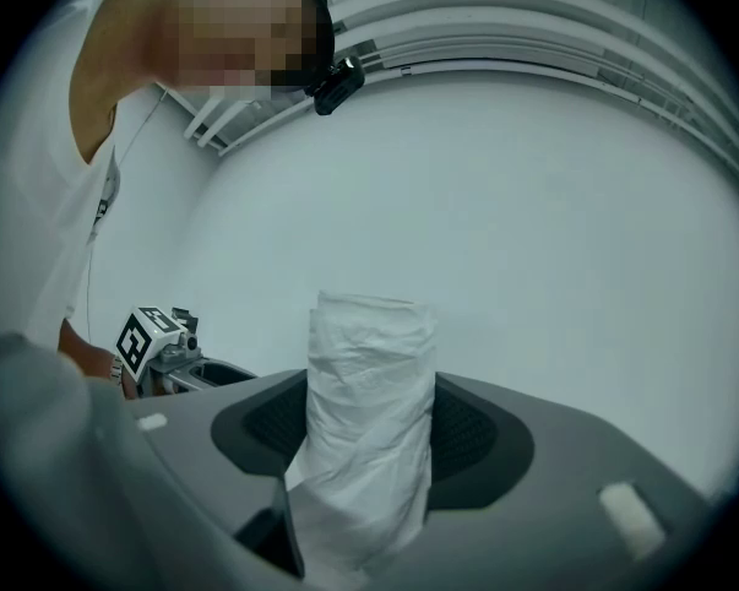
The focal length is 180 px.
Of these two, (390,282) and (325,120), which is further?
(325,120)

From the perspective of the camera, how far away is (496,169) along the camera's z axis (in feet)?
1.251

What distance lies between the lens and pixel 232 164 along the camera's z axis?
1191 mm

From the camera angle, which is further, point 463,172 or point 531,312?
point 463,172

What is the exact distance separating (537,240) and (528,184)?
172mm

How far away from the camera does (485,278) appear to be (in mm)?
343

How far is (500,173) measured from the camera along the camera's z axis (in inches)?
14.75

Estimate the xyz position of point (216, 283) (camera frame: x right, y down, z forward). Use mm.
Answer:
(-734, -49, 741)

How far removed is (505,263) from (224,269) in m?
1.046

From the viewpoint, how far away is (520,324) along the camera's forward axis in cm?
29.7

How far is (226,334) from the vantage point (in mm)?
620

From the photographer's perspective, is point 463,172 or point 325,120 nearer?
point 463,172

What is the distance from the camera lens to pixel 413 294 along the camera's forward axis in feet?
1.292

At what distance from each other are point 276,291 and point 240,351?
26.1 centimetres

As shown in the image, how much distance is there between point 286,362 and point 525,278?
2.003 feet

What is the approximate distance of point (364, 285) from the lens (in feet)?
1.457

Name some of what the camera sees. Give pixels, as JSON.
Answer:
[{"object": "roll", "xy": [368, 423]}]

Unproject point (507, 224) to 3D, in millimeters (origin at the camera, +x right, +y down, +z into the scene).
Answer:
(315, -158, 345)
